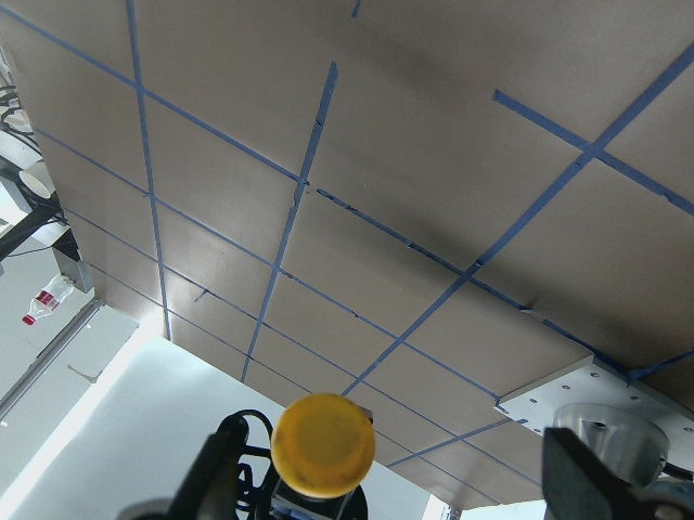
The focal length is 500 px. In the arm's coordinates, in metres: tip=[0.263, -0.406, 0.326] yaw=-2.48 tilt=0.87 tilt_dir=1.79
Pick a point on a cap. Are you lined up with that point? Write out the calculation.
Cap: at (323, 441)
Going straight down, the gripper lands at: (581, 6)
Offset right in the picture ~ -0.021 m
Offset up in the picture ~ -0.016 m
Picture right, in the arm's axes = (cos(yaw), sin(yaw)) = (cos(-2.48), sin(-2.48)) = (-0.789, -0.614)
Picture up, in the arm's axes = (-sin(yaw), cos(yaw)) = (0.614, -0.789)
Move = offset right * picture right + offset up * picture up = -0.021 * (-0.789, -0.614) + (-0.016) * (0.614, -0.789) = (0.007, 0.026) m
Goal = tip + move = (0.263, -0.406) + (0.007, 0.026) = (0.270, -0.380) m
Length of the move = sqrt(0.007**2 + 0.026**2) = 0.027 m
Lined up (within 0.02 m)? 0.027 >= 0.02, so no
